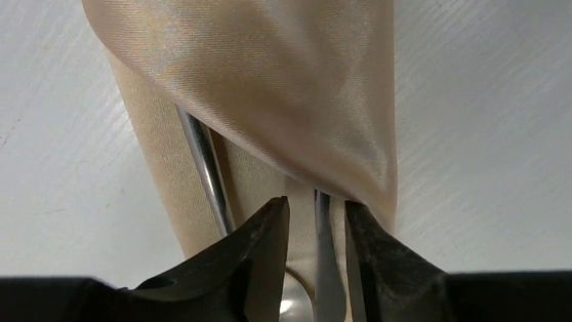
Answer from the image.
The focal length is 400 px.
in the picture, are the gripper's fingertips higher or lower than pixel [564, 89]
lower
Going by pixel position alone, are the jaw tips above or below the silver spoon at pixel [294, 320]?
above
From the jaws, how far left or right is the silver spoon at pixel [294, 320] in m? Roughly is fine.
0.01 m left
